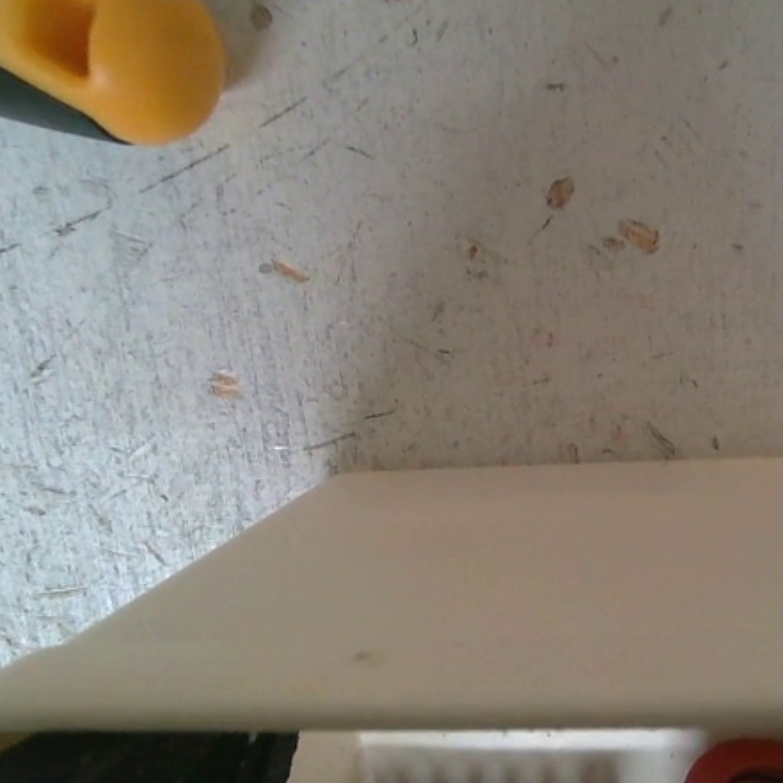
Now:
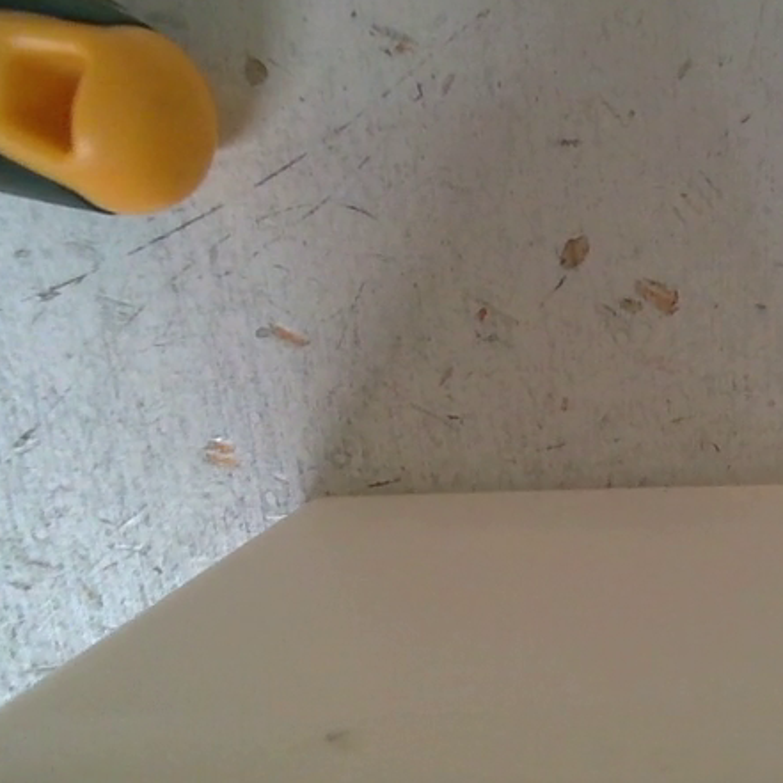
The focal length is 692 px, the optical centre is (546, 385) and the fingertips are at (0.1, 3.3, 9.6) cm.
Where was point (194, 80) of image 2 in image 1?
[203, 18]
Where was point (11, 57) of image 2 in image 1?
out of view
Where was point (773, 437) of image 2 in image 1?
[749, 375]
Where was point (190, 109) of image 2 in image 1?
[199, 44]
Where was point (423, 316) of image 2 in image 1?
[417, 254]
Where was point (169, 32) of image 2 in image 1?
out of view
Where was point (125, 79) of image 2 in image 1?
[137, 12]
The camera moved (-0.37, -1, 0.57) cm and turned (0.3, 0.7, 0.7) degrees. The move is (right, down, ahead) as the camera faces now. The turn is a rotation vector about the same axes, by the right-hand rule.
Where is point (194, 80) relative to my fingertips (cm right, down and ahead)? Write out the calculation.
In image 1: (203, 18)
Lens distortion: small
With the camera's turn undone = (203, 18) rotated by (-0.3, -0.7, -0.7) degrees = (189, 25)
Shift in y = 25 - 80 = -55 px
Pixels from centre = 25 - 385 = -360 px
Depth = (focal length * move down - pixels from centre * move ahead) / shift = (692 * (-1) - (-360) * 0.57) / (-55) = (-692 - (-205.2)) / (-55) = -486.8 / (-55) = 8.9 cm
Right of the camera = (x - centre x) * depth / focal length = (194 - 546) * 8.9 / 692 = -4.5 cm
Down from the camera = (y - centre y) * depth / focal length = (80 - 385) * 8.9 / 692 = -3.9 cm
Offset = (right, down, depth) - fingertips = (-4.5, -3.9, 8.9) - (0.1, 3.3, 9.6) = (-4.6, -7.2, -0.7) cm
Between the fingers? no
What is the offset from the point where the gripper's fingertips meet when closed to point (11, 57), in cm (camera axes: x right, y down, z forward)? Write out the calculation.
In image 1: out of view, so can't triangulate
Depth by eye: about 7.6 cm
Right of the camera = (x - centre x) * depth / focal length = (11 - 546) * 7.6 / 692 = -5.9 cm
Down from the camera = (y - centre y) * depth / focal length = (57 - 385) * 7.6 / 692 = -3.6 cm
Offset = (right, down, depth) - fingertips = (-5.9, -3.6, 7.6) - (0.1, 3.3, 9.6) = (-6.0, -6.9, -2.0) cm
Between the fingers? no
